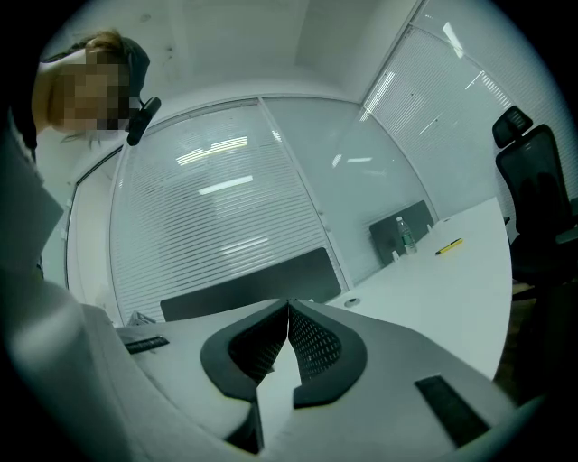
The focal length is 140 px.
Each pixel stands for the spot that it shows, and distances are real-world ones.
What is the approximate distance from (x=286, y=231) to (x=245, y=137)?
0.68 meters

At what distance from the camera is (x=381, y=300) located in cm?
38.3

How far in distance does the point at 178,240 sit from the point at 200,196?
0.24 m

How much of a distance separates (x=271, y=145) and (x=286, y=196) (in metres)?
0.38

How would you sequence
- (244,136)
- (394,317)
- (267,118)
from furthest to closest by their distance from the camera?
1. (267,118)
2. (244,136)
3. (394,317)

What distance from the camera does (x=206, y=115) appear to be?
0.79 m

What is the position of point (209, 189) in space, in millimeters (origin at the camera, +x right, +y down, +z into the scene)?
(-419, -212, 631)

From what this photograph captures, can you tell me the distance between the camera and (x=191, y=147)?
686 millimetres

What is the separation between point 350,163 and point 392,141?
0.86 metres

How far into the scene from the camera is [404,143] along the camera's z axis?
995mm

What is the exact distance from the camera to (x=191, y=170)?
64.4 centimetres

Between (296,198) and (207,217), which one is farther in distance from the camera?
(296,198)

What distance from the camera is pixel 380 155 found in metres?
0.94

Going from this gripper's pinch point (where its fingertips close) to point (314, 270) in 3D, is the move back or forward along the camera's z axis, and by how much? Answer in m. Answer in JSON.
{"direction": "forward", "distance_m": 0.466}

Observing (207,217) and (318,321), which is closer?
(318,321)

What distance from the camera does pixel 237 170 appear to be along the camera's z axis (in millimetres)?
686

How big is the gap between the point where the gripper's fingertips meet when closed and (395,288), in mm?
516

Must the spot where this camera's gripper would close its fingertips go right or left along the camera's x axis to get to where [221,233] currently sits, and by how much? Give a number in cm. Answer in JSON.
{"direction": "left", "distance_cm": 30.4}

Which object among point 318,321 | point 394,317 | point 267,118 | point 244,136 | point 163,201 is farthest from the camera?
point 267,118

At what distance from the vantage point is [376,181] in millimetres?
830

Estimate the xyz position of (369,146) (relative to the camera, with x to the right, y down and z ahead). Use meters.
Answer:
(0.667, -0.698, 0.942)

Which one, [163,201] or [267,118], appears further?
[267,118]

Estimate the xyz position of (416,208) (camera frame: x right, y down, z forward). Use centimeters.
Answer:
(95.3, -15.9, 80.2)

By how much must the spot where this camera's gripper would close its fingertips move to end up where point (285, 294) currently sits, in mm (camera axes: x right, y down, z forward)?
(-10, 212, 419)

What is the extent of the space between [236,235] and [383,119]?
1.83 metres

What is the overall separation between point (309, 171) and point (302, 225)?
1.071 ft

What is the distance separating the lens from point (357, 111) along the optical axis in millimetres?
1116
